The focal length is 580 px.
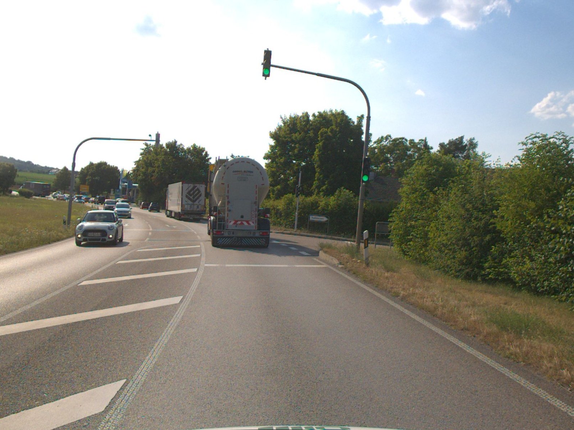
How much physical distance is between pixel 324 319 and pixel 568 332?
10.5ft

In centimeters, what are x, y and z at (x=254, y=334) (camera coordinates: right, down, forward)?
(-40, 142, 722)

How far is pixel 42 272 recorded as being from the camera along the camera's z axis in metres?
13.9

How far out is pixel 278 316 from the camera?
8.53 m

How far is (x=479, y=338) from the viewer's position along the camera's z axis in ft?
24.2

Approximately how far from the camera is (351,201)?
43647 mm

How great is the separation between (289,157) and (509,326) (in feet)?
157

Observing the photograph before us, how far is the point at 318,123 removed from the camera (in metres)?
53.8

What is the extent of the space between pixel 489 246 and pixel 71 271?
1019cm

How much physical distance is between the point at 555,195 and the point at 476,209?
2.41 meters

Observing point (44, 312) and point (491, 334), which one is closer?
point (491, 334)

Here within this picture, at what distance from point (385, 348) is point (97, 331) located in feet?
11.6

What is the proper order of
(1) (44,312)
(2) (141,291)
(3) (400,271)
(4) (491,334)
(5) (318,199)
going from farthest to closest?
(5) (318,199) > (3) (400,271) > (2) (141,291) > (1) (44,312) > (4) (491,334)

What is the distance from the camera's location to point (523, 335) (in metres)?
7.42

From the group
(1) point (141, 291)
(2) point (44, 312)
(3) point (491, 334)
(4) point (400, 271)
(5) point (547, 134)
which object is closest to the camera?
(3) point (491, 334)

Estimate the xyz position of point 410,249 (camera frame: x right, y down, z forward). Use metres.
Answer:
(4.16, 1.12, 19.56)

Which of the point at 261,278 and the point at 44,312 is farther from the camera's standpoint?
the point at 261,278

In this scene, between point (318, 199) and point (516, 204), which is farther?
point (318, 199)

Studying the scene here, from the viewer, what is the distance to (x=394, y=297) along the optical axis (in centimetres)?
1093

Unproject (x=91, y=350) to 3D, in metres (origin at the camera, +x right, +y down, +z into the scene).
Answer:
(-2.13, 1.41, 6.27)

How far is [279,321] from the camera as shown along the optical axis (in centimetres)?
823

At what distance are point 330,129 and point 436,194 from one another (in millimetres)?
31097

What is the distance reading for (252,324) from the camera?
26.1 ft
